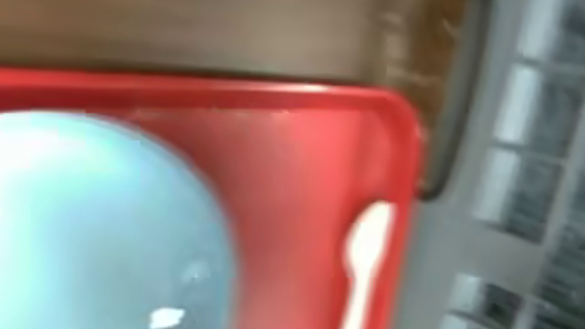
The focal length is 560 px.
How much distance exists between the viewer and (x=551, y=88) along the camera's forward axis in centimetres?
32.4

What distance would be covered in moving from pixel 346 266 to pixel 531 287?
113 mm

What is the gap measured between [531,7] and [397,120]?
0.327ft

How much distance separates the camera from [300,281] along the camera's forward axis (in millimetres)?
331

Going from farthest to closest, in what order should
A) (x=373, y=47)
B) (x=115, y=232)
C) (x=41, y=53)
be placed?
1. (x=373, y=47)
2. (x=115, y=232)
3. (x=41, y=53)

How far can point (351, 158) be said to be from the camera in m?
0.33

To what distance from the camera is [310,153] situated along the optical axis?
0.31 m

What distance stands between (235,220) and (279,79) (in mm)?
75

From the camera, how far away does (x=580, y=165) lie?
0.31 metres

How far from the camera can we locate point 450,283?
1.200 feet

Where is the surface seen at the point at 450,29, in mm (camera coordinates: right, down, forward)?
(103, -87, 365)

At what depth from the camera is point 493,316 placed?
0.35 metres

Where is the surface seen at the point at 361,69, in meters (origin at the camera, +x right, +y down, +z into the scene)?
(0.040, -0.054, 0.321)

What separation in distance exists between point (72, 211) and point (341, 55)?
0.16 m

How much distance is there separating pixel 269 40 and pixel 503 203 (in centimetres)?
18.2

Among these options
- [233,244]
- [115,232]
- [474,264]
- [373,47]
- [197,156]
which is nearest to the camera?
[115,232]

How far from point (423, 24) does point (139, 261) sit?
0.22 m

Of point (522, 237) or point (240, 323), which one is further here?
point (522, 237)

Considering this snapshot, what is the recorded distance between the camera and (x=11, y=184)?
0.21 metres

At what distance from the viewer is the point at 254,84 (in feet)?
0.85

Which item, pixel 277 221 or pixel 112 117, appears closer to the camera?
pixel 112 117

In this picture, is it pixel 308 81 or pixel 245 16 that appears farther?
pixel 308 81

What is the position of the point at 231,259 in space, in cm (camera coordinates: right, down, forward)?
(-3.2, 5.0, 29.0)
